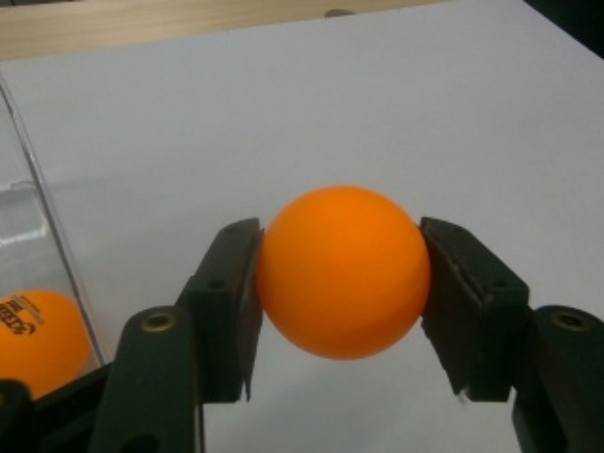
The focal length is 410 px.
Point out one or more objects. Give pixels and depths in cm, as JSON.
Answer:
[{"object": "orange ball", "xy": [340, 272], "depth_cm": 7.0}]

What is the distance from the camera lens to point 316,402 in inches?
7.42

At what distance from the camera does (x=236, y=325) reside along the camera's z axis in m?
0.073

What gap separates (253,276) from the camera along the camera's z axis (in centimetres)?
8.6

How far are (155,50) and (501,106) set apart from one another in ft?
0.964

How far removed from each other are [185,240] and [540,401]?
18.8 centimetres

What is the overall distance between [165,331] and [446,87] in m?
0.360

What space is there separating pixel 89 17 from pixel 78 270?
251 mm

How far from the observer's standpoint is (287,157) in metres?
0.273

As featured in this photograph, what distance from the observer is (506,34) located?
1.457ft

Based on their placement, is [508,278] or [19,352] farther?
[19,352]

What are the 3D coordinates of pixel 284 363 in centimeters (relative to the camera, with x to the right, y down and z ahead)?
(-0.9, 6.5, 19.6)

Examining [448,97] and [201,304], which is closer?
[201,304]

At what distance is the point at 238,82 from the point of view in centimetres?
30.4

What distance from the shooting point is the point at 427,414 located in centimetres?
19.7

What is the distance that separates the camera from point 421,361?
0.211 meters

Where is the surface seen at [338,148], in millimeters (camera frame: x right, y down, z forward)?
(26, -55, 288)

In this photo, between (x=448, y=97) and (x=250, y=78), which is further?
(x=448, y=97)
